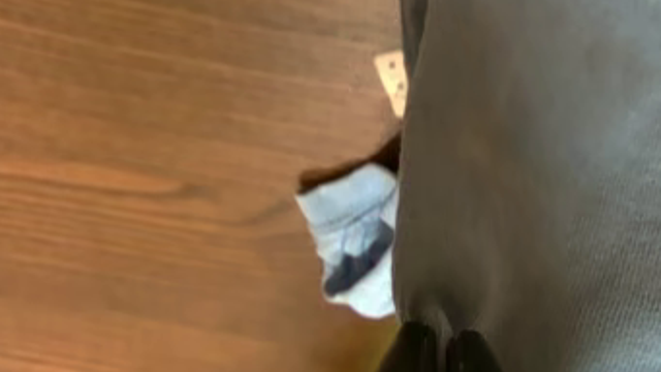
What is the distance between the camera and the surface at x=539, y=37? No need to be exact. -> 152 mm
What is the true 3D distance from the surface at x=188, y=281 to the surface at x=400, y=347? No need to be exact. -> 250 mm
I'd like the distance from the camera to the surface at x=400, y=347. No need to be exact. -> 84 mm
